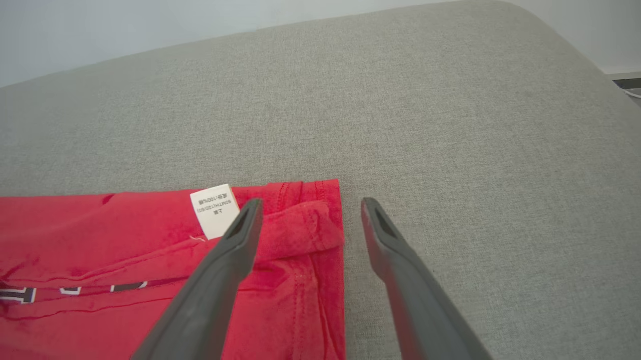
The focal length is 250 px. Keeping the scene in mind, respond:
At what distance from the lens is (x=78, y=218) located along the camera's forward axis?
0.593ft

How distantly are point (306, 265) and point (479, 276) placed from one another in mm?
111

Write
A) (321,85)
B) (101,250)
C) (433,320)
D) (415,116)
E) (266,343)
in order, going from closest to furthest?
(433,320) → (266,343) → (101,250) → (415,116) → (321,85)

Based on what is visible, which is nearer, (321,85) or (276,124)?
(276,124)

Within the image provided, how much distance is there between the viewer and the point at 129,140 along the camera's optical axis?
9.42 inches

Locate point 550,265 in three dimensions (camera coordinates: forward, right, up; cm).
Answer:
(15.3, 14.9, -5.7)

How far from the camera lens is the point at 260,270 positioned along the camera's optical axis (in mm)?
149

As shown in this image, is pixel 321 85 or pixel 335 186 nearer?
pixel 335 186

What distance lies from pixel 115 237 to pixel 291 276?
0.443ft

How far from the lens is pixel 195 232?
16.7 cm

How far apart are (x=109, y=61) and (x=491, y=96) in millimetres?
505

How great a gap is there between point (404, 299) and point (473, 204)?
139 mm

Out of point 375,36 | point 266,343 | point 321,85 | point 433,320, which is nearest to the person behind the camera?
point 433,320

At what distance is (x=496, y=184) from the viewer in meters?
0.18

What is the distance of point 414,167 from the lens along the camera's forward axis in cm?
19.2

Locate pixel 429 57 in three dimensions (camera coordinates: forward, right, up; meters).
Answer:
(0.265, 0.119, 0.131)

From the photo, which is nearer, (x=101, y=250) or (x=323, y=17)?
(x=101, y=250)

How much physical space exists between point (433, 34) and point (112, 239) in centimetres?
38.0

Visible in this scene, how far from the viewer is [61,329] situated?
0.509 ft

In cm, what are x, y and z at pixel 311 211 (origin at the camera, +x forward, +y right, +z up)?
(14.8, -0.5, -2.0)

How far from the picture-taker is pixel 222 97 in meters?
0.26

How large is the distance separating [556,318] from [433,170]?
0.12 metres

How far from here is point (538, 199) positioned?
0.567ft
